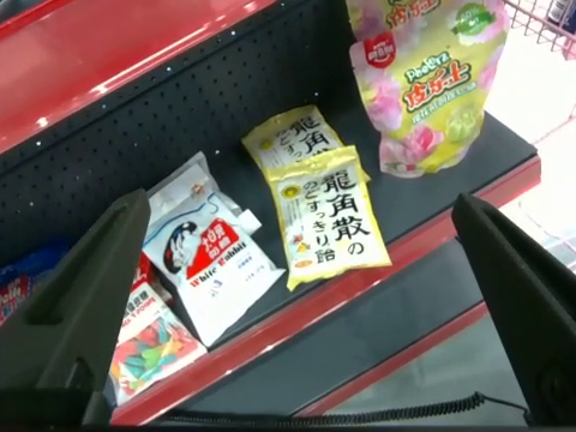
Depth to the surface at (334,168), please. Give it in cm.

56.9

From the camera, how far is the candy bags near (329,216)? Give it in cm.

52.8

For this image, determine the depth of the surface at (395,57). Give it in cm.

44.9

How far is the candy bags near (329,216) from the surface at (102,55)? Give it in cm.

39.3

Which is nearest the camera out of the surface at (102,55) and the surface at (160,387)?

surface at (102,55)

